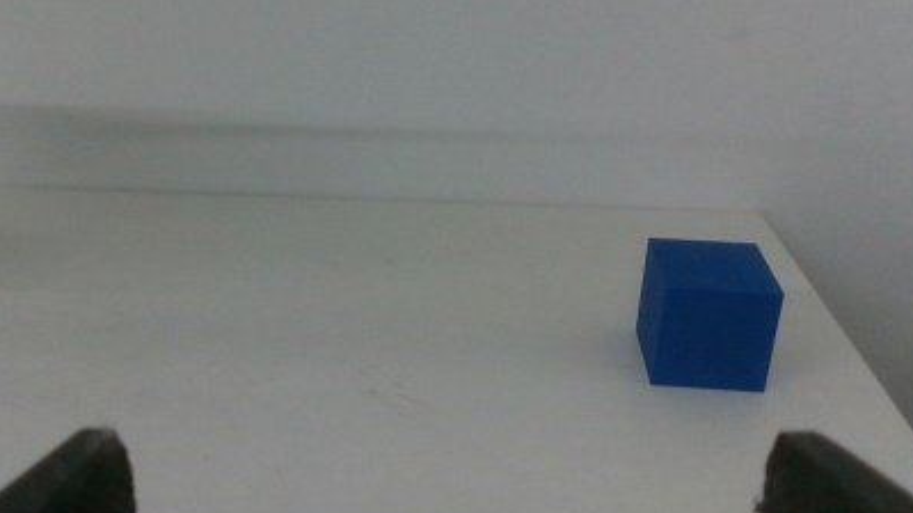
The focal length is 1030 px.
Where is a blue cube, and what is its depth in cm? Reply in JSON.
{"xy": [708, 314], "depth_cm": 46.5}
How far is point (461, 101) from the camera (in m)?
0.665
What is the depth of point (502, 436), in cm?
44.1
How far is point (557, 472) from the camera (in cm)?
41.8
